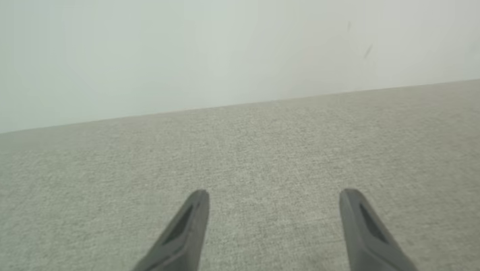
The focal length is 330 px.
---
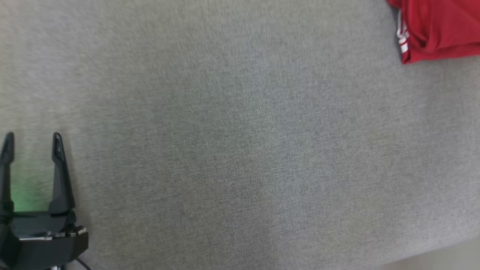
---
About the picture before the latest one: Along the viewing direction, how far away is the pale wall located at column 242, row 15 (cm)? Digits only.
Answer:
44.6
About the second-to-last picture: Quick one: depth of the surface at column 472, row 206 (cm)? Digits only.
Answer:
14.2
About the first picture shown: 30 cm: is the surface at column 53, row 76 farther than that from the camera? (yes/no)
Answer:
Yes
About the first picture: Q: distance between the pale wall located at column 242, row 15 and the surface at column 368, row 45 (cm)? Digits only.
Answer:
18.3
